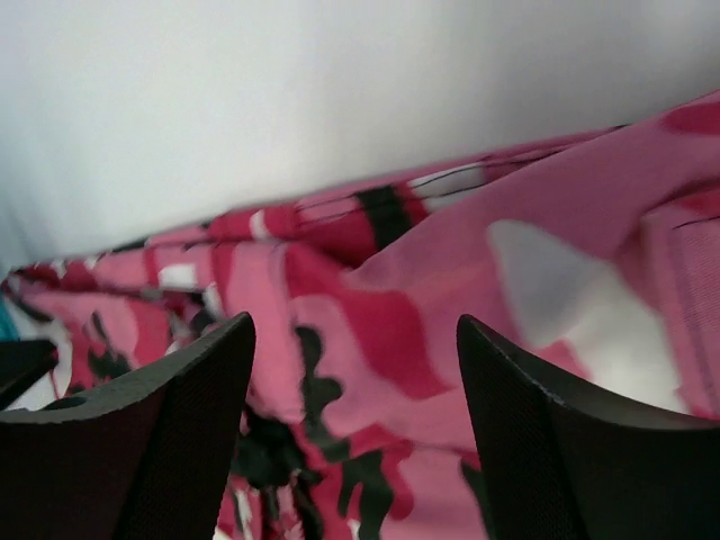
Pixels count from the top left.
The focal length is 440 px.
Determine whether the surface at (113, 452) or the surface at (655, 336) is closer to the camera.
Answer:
the surface at (113, 452)
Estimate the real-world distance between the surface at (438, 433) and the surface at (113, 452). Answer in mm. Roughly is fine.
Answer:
148 mm
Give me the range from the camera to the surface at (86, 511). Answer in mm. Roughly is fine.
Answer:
63 mm
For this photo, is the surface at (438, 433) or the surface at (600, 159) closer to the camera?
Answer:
the surface at (600, 159)
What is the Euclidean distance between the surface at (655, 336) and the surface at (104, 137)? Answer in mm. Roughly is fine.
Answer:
328 mm
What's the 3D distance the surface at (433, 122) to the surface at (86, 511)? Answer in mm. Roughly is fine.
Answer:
157 mm
